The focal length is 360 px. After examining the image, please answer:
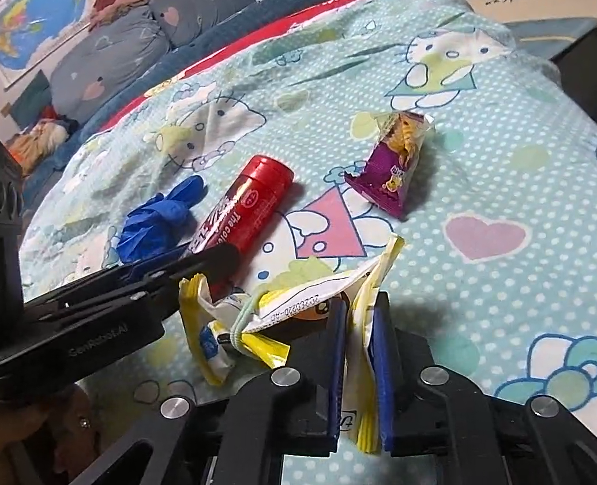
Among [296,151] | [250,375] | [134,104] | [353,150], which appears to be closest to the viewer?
[250,375]

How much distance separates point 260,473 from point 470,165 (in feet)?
0.565

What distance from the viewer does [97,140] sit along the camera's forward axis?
2.108 ft

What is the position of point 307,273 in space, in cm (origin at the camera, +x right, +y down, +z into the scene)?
(0.4, 1.5, 17.3)

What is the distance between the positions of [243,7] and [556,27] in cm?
230.1

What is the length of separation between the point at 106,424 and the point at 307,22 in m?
0.559

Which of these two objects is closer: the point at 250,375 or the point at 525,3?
the point at 250,375

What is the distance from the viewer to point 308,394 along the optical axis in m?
0.079

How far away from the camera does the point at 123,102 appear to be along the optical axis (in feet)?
5.727

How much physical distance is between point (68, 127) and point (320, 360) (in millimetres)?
2545

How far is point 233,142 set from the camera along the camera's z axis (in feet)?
1.015

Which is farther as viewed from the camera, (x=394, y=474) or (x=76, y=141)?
(x=76, y=141)

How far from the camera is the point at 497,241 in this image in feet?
0.438

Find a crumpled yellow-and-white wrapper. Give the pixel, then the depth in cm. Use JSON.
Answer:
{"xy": [293, 308], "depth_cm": 13.0}

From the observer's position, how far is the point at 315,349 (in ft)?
0.313

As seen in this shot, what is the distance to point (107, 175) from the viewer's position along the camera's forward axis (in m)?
0.450

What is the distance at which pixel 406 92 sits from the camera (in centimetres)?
23.5

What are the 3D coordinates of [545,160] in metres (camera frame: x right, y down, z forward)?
(0.123, -0.041, 0.144)
